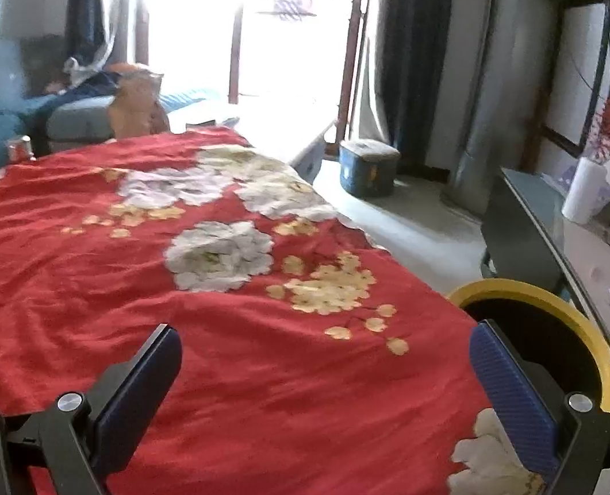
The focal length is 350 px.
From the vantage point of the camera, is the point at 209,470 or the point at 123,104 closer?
the point at 209,470

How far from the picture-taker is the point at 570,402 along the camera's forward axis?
0.059m

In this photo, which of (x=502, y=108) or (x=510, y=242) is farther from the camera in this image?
(x=502, y=108)

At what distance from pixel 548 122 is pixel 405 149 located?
2.834ft

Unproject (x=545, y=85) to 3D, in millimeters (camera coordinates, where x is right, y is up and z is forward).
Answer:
(1255, 842, 1393)

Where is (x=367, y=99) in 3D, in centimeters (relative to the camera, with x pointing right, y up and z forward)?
(35.0, 84.5, 188.0)

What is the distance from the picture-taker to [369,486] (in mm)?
166

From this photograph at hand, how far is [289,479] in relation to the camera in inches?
6.77

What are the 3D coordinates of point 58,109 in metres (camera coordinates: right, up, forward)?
(-1.357, 0.729, 1.484)

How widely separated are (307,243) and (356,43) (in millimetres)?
2062

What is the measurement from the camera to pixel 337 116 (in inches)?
88.09

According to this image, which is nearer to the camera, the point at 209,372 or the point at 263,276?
the point at 209,372

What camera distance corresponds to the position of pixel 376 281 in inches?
13.04

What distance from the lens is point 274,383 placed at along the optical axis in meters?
0.230

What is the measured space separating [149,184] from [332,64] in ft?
6.662

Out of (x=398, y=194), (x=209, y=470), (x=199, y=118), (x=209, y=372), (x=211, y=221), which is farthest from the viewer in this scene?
(x=398, y=194)

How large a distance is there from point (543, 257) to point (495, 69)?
1.131 meters

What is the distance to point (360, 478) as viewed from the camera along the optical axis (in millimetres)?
172

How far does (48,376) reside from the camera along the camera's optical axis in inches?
7.86

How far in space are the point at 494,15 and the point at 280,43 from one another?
55.30 inches

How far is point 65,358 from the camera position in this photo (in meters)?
0.218

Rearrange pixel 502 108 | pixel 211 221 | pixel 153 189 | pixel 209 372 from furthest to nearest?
pixel 502 108
pixel 153 189
pixel 211 221
pixel 209 372

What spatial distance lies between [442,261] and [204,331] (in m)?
1.311
